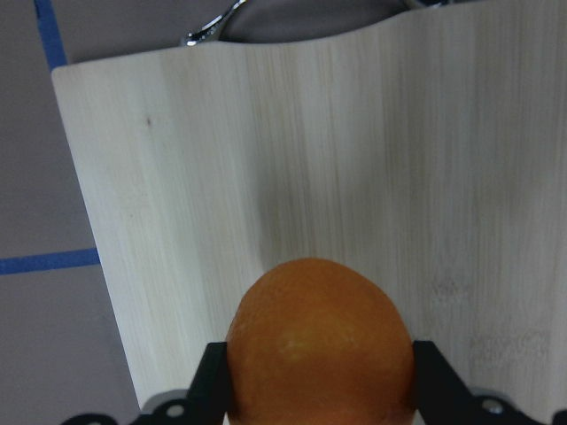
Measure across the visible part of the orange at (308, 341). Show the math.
True size ≈ 6.3 cm
Edges: (227, 341), (410, 341)
Apparent size = 410 − 227 = 183 px
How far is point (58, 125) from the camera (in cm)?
20.8
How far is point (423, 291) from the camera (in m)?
0.20
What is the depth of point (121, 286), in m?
0.22
